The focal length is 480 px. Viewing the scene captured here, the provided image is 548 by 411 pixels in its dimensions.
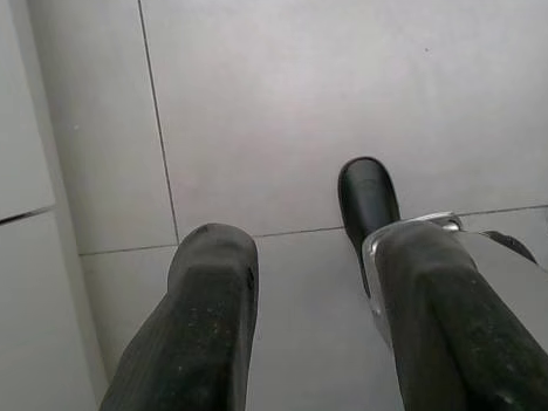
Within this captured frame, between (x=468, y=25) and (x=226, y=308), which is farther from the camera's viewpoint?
(x=468, y=25)

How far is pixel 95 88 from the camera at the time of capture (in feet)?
2.081

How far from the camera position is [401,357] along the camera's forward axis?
8.1cm

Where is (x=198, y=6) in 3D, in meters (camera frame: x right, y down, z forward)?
(-0.095, -0.251, 0.612)

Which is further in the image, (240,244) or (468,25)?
(468,25)

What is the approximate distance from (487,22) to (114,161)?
51.1 cm

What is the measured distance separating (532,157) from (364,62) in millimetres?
250

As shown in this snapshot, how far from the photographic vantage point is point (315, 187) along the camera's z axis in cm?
63.3

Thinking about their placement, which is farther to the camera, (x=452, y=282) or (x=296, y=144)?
(x=296, y=144)

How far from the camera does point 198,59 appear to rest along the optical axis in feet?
2.037

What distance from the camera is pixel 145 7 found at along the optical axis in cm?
61.7

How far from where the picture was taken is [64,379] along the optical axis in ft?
1.866

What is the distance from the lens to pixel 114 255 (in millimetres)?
666

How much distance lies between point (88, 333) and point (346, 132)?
0.437 m

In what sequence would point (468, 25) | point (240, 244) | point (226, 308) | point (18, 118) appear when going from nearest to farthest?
point (226, 308) → point (240, 244) → point (18, 118) → point (468, 25)

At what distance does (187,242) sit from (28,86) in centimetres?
54.6

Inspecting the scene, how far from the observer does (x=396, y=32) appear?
23.65 inches

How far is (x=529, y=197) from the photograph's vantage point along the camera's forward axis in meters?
0.618

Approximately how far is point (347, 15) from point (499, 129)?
0.242 meters

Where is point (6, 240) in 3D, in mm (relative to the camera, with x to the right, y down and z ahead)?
(-269, 36, 483)

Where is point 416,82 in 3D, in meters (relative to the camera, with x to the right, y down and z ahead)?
(0.181, -0.156, 0.607)

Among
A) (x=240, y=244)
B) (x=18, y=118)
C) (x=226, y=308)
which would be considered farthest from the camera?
(x=18, y=118)

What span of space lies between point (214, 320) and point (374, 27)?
60.2 cm
